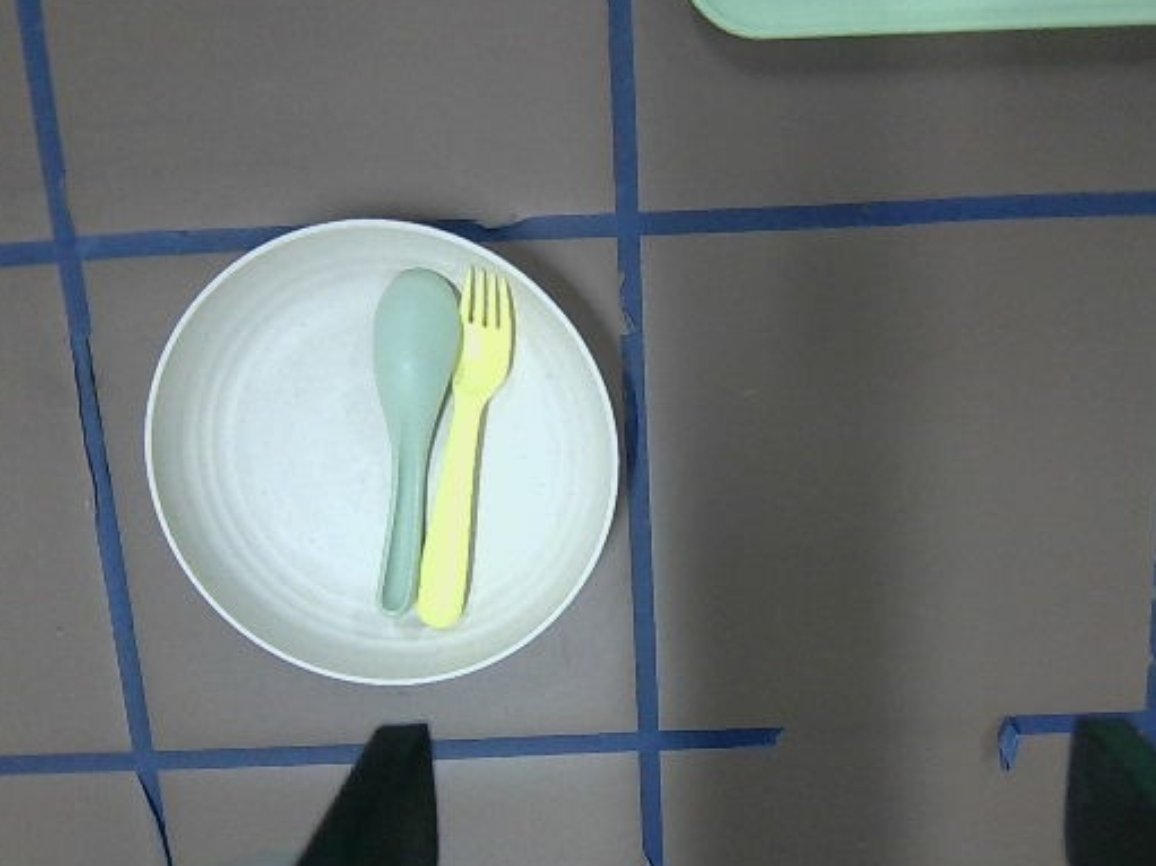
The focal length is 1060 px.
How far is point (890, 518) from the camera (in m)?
0.477
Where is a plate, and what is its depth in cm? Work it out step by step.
Pixel: (270, 460)
Endpoints: (169, 346), (596, 559)
Apparent size = sqrt((596 - 169)**2 + (559 - 346)**2) = 477 px
Physical size ~ 19.8 cm
Depth = focal length * physical size / apparent size = 1060 * 19.8 / 477 = 44.0 cm
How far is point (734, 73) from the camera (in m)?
0.435
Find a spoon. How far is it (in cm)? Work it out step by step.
Pixel: (415, 324)
Endpoints: (417, 270), (417, 586)
Apparent size = 586 - 270 = 316 px
Physical size ~ 14.0 cm
Depth = focal length * physical size / apparent size = 1060 * 14.0 / 316 = 47.0 cm
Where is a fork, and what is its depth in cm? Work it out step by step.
Pixel: (485, 304)
Endpoints: (441, 628), (493, 274)
Apparent size = sqrt((493 - 441)**2 + (628 - 274)**2) = 358 px
Physical size ~ 15.6 cm
Depth = focal length * physical size / apparent size = 1060 * 15.6 / 358 = 46.2 cm
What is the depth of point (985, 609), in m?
0.487
